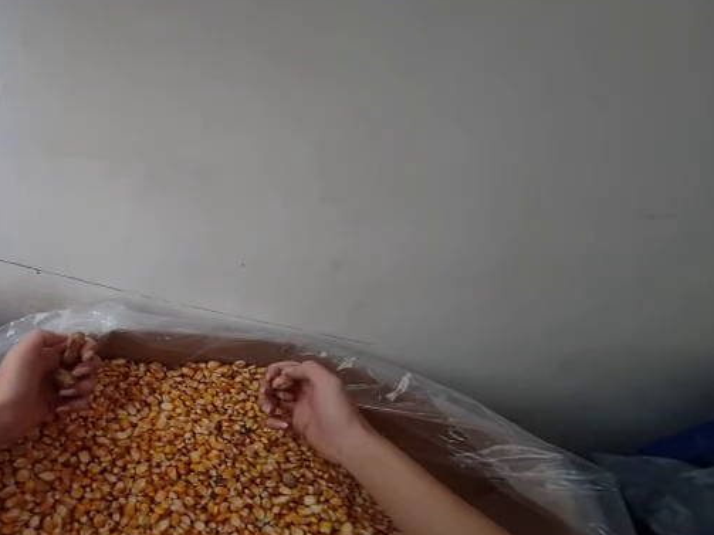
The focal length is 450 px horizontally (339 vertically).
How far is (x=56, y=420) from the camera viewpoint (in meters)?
0.287

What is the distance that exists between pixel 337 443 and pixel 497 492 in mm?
156

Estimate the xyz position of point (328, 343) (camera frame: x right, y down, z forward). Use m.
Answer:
(-0.024, 0.097, 0.461)

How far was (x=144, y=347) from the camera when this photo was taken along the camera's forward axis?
0.370 m

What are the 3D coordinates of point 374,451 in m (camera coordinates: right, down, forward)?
(0.014, 0.167, 0.326)

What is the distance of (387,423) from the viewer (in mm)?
468

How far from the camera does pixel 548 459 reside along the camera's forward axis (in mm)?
432

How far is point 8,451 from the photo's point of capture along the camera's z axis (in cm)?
24.2

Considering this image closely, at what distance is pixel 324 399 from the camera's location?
13.67 inches

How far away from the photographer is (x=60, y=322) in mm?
327

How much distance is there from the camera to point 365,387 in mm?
444

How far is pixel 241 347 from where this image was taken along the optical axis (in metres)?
0.430

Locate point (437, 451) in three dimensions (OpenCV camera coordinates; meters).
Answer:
(0.070, 0.223, 0.458)
